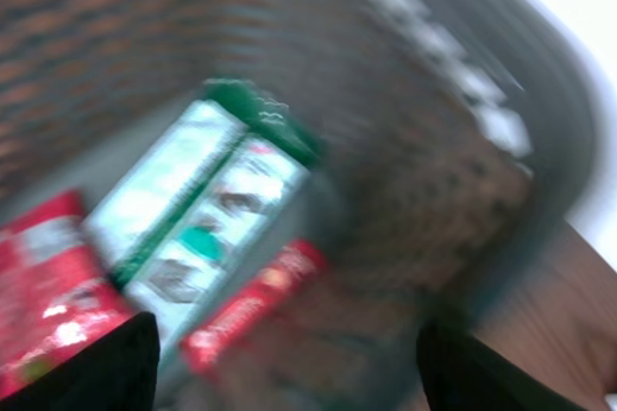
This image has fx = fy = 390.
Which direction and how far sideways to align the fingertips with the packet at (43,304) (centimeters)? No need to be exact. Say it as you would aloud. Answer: left by nineteen centimetres
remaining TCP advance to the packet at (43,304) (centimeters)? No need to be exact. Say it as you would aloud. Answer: sixteen centimetres
